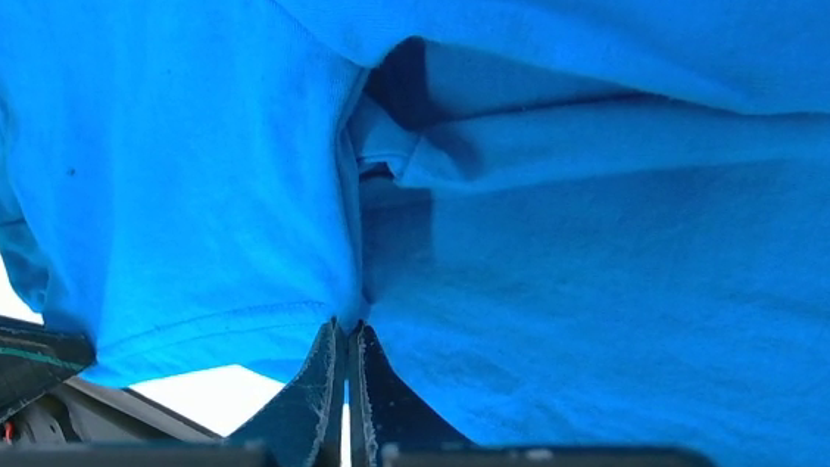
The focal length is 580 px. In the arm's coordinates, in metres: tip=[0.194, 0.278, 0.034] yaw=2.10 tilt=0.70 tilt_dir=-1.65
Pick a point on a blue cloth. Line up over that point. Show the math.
Blue cloth: at (567, 198)
Going straight down, the gripper lands at: (381, 310)
Error right in the image ≈ 0.042 m
Error up in the image ≈ 0.039 m
Image right, in the arm's axes = (cos(yaw), sin(yaw)) = (cos(2.10), sin(2.10)) = (-0.505, 0.863)
Image up, in the arm's axes = (-sin(yaw), cos(yaw)) = (-0.863, -0.505)
Move = error right * image right + error up * image up = 0.042 * (-0.505, 0.863) + 0.039 * (-0.863, -0.505) = (-0.055, 0.017) m
New position = tip + move = (0.194, 0.278) + (-0.055, 0.017) = (0.139, 0.295) m
Distance to move = sqrt((-0.055)^2 + 0.017^2) = 0.058 m
Lined up before moving (within 0.02 m)? 0.058 >= 0.02, so no
